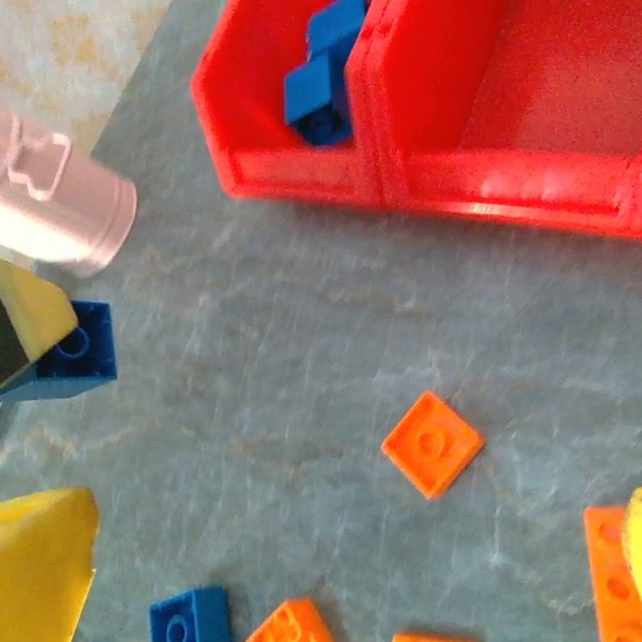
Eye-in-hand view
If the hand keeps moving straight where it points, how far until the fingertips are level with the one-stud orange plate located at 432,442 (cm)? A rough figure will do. 11cm
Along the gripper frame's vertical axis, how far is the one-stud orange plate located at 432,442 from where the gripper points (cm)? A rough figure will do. Down 7cm
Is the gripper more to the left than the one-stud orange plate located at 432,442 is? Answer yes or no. Yes
